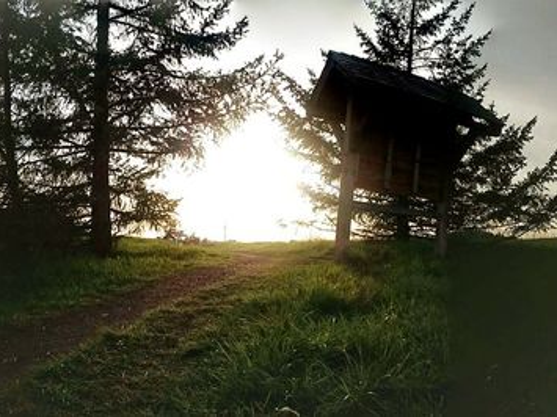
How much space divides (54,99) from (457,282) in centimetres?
1114

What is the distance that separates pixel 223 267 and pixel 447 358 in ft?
28.0

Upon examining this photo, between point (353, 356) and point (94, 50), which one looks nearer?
point (353, 356)

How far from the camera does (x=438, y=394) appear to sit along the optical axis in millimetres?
6310

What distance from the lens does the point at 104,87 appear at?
17079mm

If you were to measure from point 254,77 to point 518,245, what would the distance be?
826 cm

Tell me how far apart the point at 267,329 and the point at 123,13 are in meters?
12.5

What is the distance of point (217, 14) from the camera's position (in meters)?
18.1

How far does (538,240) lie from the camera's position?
15024mm

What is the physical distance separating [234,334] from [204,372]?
1.19 m

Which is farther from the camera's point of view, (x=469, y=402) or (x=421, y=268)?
(x=421, y=268)

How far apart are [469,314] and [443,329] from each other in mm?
901

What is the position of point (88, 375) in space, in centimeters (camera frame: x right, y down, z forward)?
(-221, 195, 764)

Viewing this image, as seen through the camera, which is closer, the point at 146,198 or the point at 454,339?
the point at 454,339

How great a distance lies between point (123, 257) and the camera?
52.1ft

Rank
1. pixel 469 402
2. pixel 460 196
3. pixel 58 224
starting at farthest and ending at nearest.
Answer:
pixel 460 196 → pixel 58 224 → pixel 469 402

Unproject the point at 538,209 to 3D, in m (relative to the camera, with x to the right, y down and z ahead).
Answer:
(7.94, 0.02, 21.34)

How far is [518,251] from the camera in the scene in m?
12.2

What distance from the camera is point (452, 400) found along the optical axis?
613 centimetres

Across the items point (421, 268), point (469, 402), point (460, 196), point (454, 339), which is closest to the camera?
point (469, 402)

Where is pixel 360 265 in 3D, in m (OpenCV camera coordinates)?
(1.53, 1.09, 12.90)

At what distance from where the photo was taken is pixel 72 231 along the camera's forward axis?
17.0 m

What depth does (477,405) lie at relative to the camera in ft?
19.6
